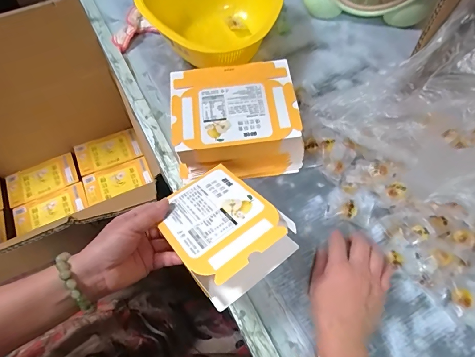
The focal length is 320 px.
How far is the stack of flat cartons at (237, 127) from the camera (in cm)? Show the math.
Opposite edges: (170, 122), (301, 122)
True size ≈ 18.8 cm
Apparent size = 301 - 170 = 131 px
Depth = focal length × true size / apparent size = 320 × 18.8 / 131 = 45.9 cm
